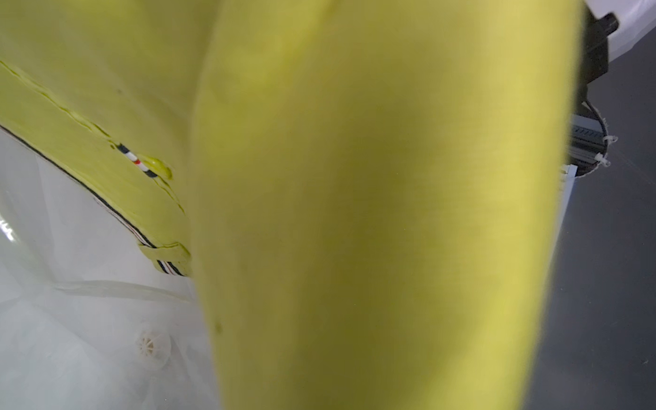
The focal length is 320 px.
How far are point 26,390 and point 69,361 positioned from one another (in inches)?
2.44

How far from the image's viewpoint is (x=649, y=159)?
0.348 metres

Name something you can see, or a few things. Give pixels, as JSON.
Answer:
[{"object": "striped waistband", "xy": [137, 163]}]

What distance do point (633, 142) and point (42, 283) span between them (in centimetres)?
74.2

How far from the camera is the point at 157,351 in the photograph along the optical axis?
370 mm

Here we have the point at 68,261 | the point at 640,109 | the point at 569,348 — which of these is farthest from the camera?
the point at 68,261

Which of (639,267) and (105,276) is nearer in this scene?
(639,267)

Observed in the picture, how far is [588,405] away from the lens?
29.1 centimetres

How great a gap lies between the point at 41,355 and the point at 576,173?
0.669m

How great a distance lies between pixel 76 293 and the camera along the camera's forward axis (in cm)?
40.8

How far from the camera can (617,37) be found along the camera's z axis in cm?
23.3

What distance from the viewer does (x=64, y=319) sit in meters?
0.400

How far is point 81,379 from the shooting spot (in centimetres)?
37.4

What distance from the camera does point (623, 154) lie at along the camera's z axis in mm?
353

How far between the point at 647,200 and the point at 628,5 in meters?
0.213

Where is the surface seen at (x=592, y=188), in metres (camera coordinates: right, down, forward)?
(0.293, -0.017, 0.349)

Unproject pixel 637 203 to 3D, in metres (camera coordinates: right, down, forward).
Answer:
(0.334, 0.000, 0.337)

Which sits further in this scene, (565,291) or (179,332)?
(179,332)
